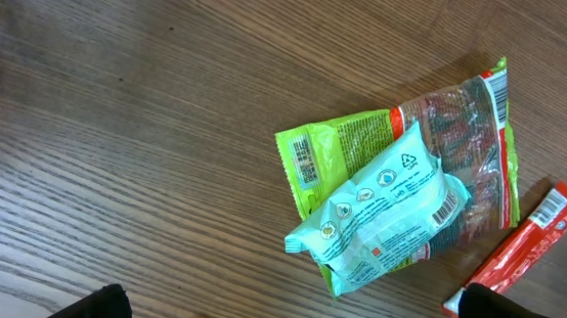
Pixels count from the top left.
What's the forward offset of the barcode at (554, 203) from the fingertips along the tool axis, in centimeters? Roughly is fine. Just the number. 19
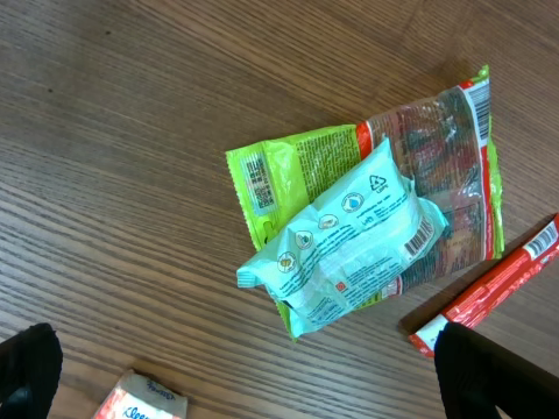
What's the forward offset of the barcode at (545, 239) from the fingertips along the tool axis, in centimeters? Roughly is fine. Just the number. 18
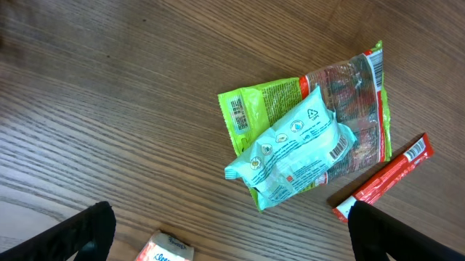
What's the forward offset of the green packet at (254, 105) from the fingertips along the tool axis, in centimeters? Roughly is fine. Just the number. 15
